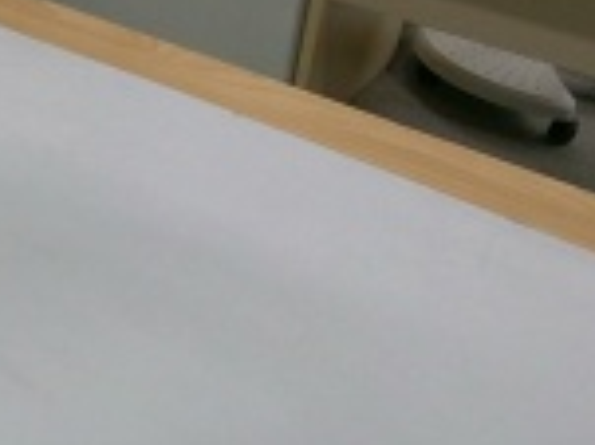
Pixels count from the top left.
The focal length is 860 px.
Along the depth axis, the surface at (45,108) lies beyond the surface at (269,261) by 71 millimeters.
The distance between the lens and the surface at (419,41) is 2038 millimeters.
From the lens, the surface at (258,210) is about 384 millimeters away.
The depth gap between the surface at (250,222) and the farther surface at (96,76) is 87 millimeters.
From the surface at (269,261) to the surface at (45,108) it is 156 millimeters.
From where the picture was taken, the surface at (13,72) is about 452 millimeters away.
